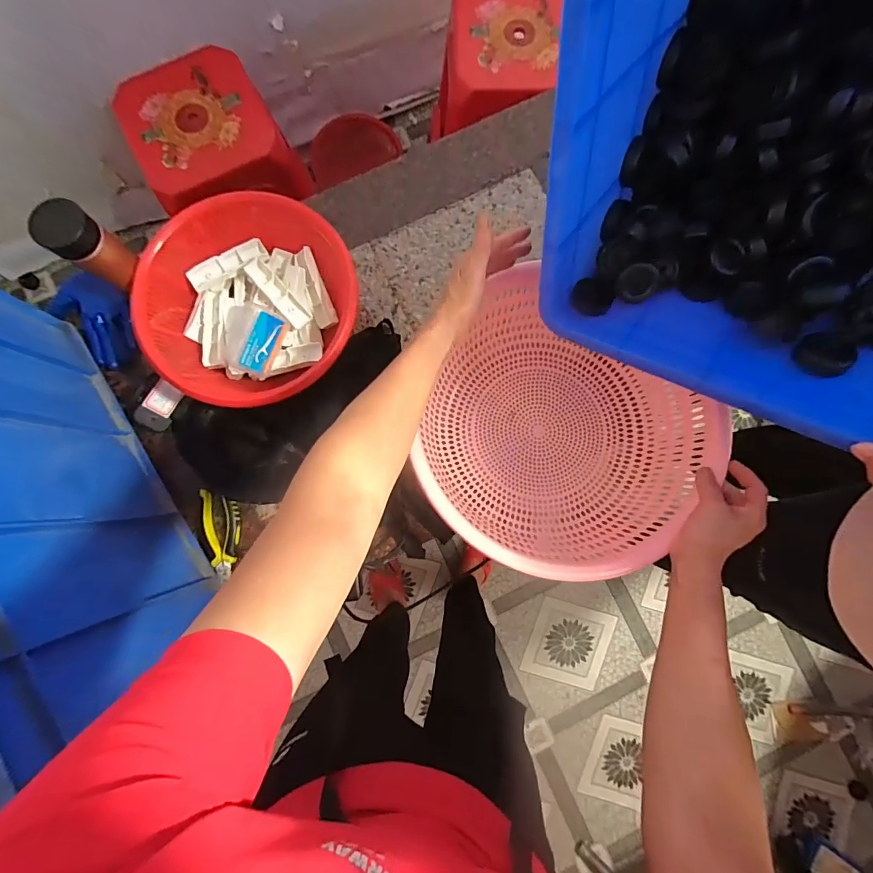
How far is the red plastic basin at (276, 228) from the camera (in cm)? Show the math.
Opposite edges: (130, 298), (359, 298)
Physical size ≈ 33.3 cm
Size in pixels = 359 - 130 = 229 px
Focal length ≈ 420 px
Distance from the camera = focal length × physical size / size in pixels = 420 × 33.3 / 229 = 61.1 cm
